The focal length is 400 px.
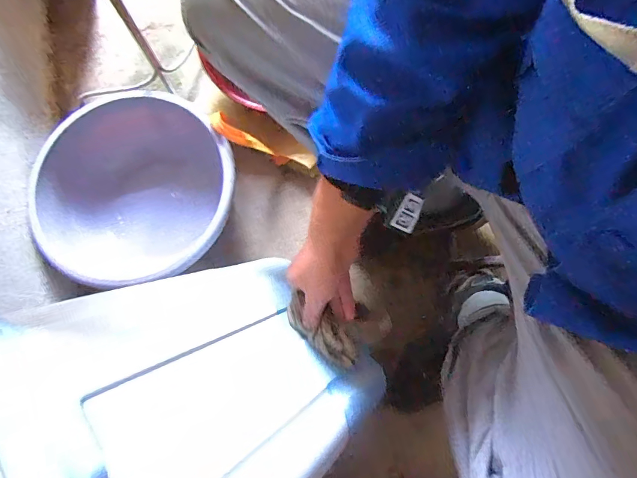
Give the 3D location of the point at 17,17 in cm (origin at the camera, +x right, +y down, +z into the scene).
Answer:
(-63.2, -46.3, 84.2)

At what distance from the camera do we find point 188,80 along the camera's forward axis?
0.912 m

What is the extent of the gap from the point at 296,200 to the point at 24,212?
0.489 m

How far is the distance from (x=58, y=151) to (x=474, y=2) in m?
0.770

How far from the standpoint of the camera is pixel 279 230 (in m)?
0.838

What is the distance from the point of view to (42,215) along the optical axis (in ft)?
2.434

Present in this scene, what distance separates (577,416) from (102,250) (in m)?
0.778

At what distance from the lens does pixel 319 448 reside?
0.432 meters

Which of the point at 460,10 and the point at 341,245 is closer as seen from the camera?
the point at 460,10

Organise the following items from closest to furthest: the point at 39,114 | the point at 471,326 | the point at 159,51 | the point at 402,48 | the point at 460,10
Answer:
the point at 460,10 < the point at 402,48 < the point at 471,326 < the point at 39,114 < the point at 159,51

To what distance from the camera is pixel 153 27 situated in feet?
3.158

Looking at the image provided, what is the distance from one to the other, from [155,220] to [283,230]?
10.45 inches

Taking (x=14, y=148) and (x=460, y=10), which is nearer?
(x=460, y=10)

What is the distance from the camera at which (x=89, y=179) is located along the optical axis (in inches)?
31.23

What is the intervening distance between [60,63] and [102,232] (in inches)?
18.72

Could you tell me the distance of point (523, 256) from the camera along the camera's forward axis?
0.372m

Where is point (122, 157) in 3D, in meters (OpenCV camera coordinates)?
(-0.396, -0.165, 0.809)

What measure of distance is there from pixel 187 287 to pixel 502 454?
15.70 inches

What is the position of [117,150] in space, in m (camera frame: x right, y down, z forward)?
(-0.400, -0.177, 0.801)

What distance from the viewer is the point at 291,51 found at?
1.392 feet

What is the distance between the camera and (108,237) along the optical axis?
31.31 inches

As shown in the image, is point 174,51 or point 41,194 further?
point 174,51

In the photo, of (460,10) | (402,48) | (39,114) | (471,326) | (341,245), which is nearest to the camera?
(460,10)
